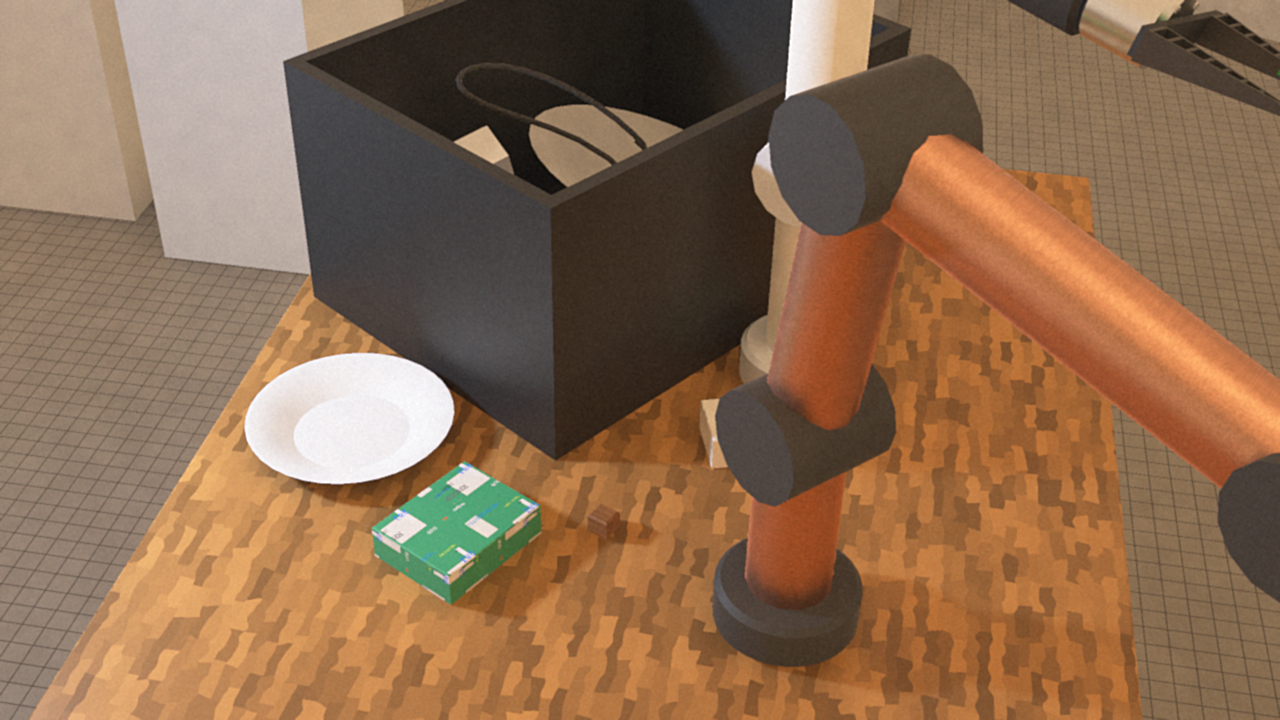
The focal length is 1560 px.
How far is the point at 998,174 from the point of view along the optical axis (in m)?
0.765

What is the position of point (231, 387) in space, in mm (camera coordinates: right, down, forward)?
(-620, 42, 2363)

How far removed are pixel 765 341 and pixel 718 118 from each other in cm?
19.2

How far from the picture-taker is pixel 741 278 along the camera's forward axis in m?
1.240

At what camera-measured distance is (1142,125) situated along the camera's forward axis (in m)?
3.082

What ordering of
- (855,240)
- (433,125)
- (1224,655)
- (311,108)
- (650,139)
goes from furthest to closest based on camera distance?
1. (1224,655)
2. (650,139)
3. (433,125)
4. (311,108)
5. (855,240)

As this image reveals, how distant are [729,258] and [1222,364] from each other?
535mm

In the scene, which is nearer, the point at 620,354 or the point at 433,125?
the point at 620,354

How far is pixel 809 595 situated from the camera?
0.992 metres

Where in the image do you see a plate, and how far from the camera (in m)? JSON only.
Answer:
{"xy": [349, 418], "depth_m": 1.191}

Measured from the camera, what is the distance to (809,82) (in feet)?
3.505

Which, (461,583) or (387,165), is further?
(387,165)

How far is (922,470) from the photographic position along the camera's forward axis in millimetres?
1161

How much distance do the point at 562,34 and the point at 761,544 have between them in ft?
1.964

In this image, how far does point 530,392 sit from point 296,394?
19.3 cm

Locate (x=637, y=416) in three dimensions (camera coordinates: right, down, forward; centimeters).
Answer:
(-0.2, 4.4, 120.6)

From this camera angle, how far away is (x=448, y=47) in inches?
51.07

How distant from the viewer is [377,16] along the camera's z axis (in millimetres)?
2652
